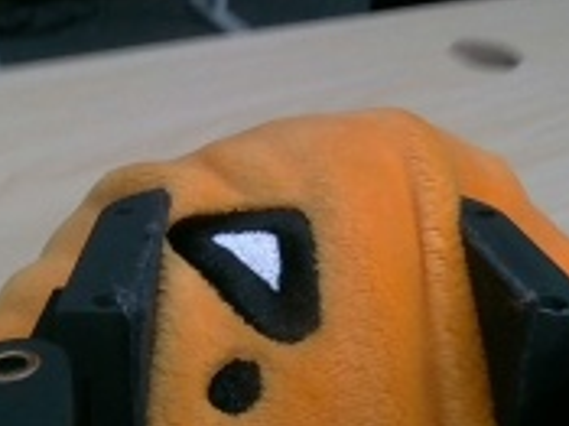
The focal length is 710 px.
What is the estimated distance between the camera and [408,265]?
0.301 feet

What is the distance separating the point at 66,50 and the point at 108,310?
2.043m

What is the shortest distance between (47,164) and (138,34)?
1.868 meters

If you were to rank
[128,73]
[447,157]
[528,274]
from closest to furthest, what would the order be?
[528,274] < [447,157] < [128,73]

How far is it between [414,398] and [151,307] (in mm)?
33

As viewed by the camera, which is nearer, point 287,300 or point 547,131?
point 287,300

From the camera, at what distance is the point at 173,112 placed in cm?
39.3

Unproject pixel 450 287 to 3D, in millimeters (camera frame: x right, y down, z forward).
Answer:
(20, 9, 90)

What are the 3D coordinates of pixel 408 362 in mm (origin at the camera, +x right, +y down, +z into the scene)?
(15, 18, 86)

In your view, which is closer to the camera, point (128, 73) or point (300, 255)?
point (300, 255)

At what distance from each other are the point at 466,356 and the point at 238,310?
0.092 ft

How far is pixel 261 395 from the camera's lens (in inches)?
3.32

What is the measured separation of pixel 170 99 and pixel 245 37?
106 mm

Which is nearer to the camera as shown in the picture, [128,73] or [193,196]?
[193,196]

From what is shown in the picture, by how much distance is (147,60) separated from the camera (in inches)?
17.32

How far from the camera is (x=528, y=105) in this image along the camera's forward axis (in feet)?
1.473

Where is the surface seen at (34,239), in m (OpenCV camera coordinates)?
(-0.106, 0.011, 0.292)

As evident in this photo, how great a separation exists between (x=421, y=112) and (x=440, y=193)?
339 mm

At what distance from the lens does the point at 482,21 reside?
0.563m

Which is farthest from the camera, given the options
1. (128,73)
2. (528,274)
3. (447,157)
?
(128,73)

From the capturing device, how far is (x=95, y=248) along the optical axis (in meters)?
0.084

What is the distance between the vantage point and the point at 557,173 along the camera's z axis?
0.388 metres

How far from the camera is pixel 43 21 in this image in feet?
6.906
